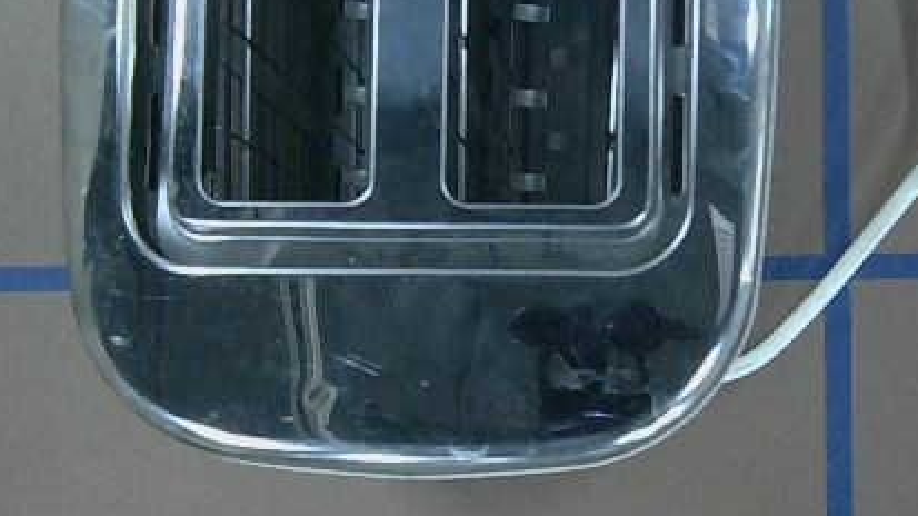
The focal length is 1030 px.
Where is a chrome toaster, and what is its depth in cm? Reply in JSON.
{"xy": [414, 132], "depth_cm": 22.0}
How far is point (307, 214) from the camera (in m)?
0.22
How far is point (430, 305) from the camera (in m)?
0.22
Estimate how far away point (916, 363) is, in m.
0.40
